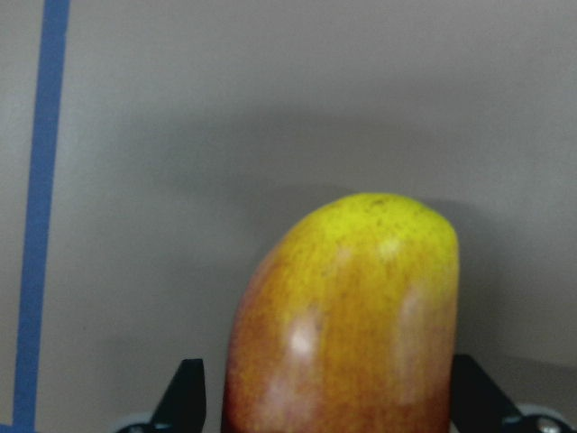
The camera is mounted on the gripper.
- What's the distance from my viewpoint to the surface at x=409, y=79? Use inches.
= 5.4
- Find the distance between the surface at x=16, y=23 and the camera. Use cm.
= 15.0
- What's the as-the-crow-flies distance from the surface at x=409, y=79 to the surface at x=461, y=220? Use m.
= 0.049
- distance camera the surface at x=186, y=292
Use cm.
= 15.3
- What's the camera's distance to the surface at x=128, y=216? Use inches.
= 6.0
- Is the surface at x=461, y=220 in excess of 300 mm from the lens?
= no
